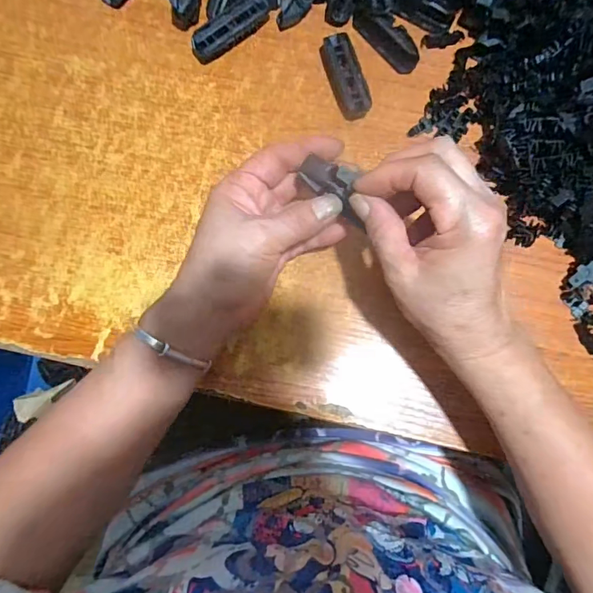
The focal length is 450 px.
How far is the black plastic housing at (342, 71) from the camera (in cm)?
37.8
